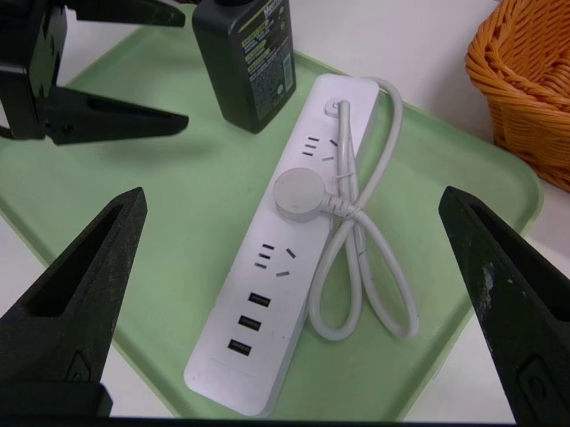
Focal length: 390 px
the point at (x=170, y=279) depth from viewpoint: 26 centimeters
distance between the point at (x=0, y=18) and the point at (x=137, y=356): 20 centimeters
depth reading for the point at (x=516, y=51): 26 centimeters
